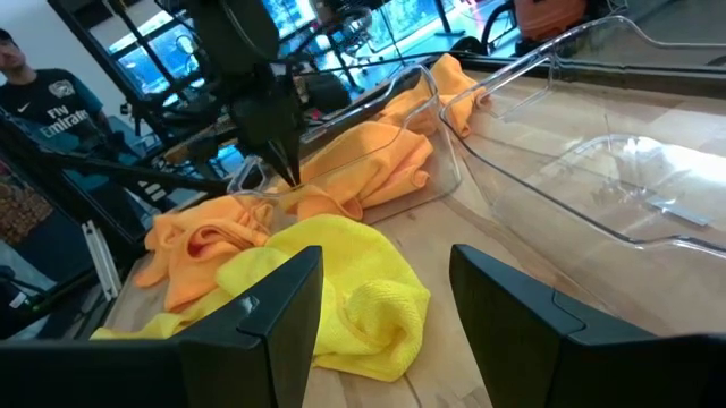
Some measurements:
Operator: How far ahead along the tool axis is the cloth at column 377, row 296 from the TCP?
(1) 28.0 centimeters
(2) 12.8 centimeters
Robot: (2)
